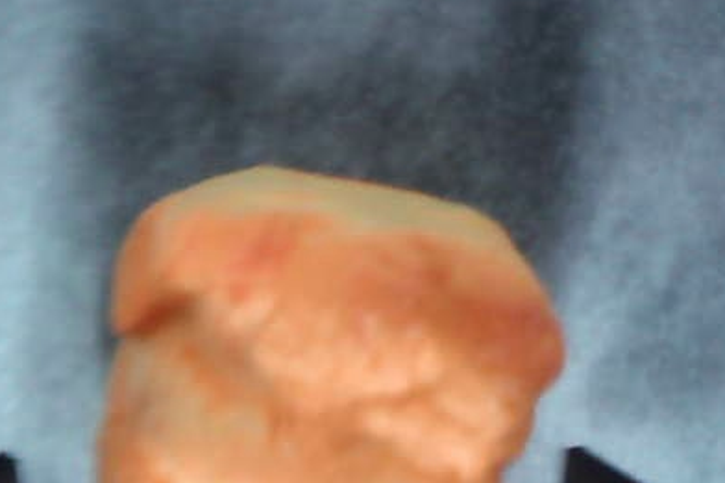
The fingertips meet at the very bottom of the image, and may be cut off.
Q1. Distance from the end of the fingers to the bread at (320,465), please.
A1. roughly 1.4 in

